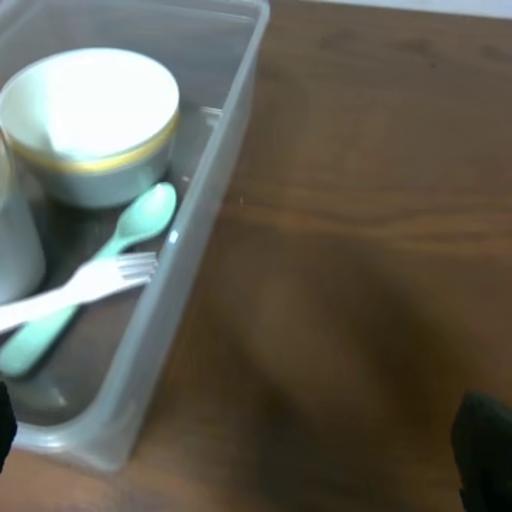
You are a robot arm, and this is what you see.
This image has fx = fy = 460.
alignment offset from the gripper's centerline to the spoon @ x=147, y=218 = 55 millimetres left, 37 millimetres down
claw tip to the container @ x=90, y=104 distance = 298 millimetres
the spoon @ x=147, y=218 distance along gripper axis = 223 millimetres
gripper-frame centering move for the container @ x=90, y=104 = 101 millimetres left, 31 millimetres up
